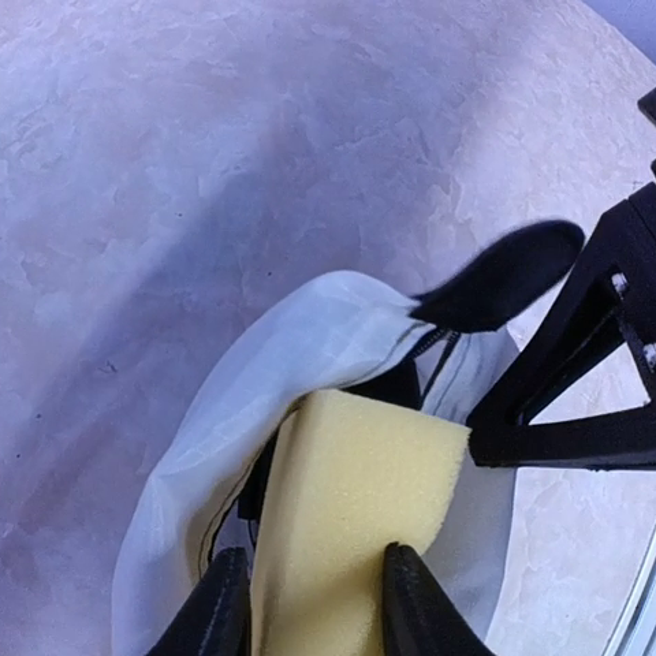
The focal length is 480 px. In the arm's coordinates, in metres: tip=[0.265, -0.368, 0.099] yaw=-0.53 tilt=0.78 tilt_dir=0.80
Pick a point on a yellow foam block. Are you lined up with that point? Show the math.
Yellow foam block: at (364, 468)
Where the gripper would land if lowered straight down: (315, 568)
Offset right in the image ≈ 0.007 m
Offset up in the image ≈ 0.022 m
Image right, in the arm's axes = (cos(yaw), sin(yaw)) = (cos(-0.53), sin(-0.53)) = (0.863, -0.506)
Image up, in the arm's axes = (-sin(yaw), cos(yaw)) = (0.506, 0.863)
Move = offset right · image right + offset up · image up = 0.007 · (0.863, -0.506) + 0.022 · (0.506, 0.863) = (0.017, 0.015) m
Goal = tip + move = (0.265, -0.368) + (0.017, 0.015) = (0.282, -0.353) m
Distance to move = √(0.017² + 0.015²) = 0.023 m
Lined up (within 0.02 m)? 0.023 ≥ 0.02, so no
